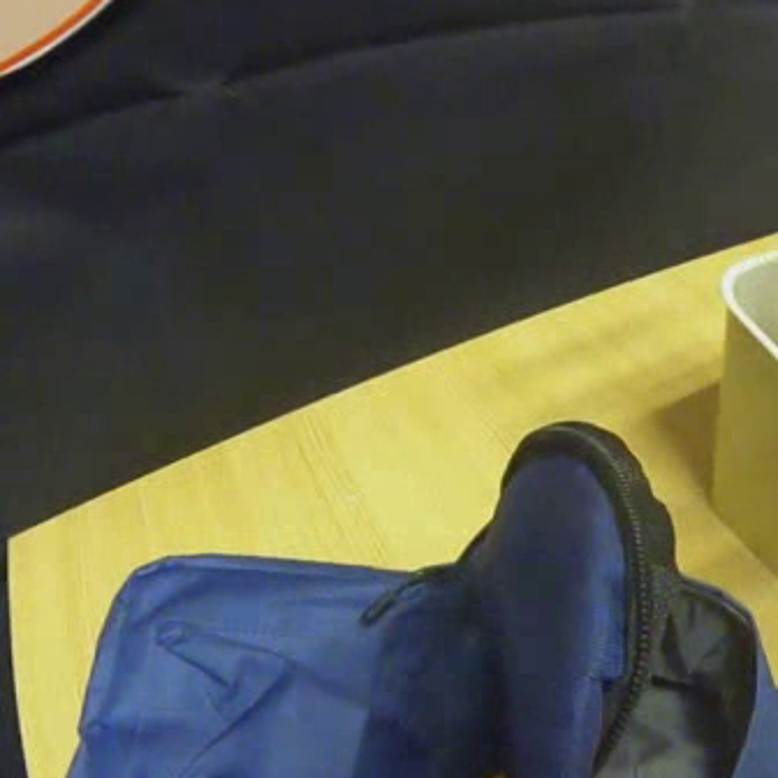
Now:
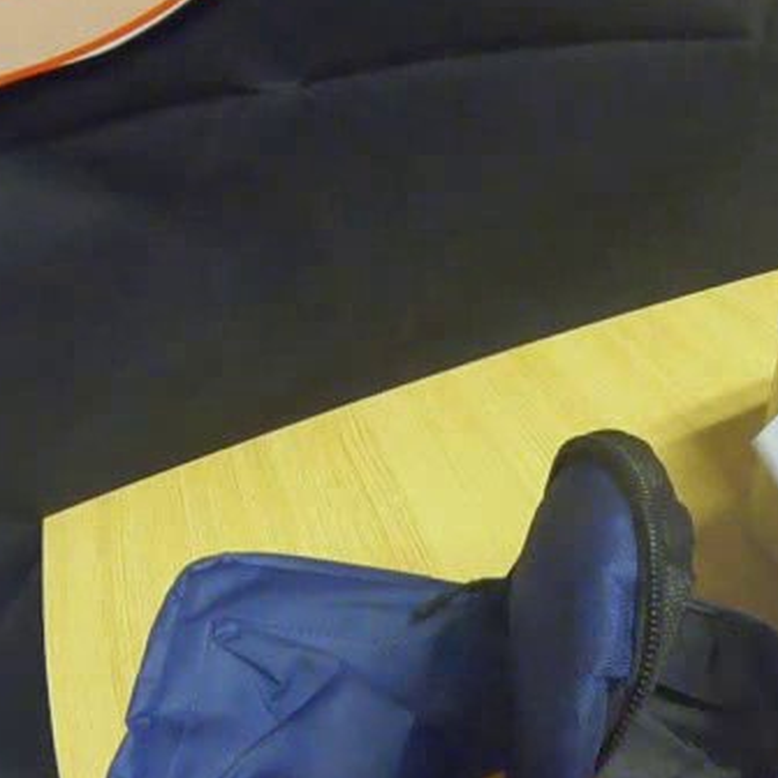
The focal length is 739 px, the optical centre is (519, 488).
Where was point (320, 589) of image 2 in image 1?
[267, 588]
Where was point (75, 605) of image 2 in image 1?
[41, 622]
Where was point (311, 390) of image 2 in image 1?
[261, 392]
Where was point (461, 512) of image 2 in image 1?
[418, 507]
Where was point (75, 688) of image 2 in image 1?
[44, 705]
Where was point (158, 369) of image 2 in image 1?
[105, 379]
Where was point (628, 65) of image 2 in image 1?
[553, 45]
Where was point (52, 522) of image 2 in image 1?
[17, 541]
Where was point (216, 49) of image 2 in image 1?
[134, 55]
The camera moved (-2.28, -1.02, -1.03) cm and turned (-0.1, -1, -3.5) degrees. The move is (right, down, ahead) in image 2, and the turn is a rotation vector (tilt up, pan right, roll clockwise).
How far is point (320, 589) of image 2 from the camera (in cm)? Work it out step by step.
Same point in image 1: (267, 588)
Lens distortion: too large to triangulate
Depth ≈ 38.4 cm
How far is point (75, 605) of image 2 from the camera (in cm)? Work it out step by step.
Same point in image 1: (41, 622)
Lens distortion: too large to triangulate
Depth ≈ 51.4 cm
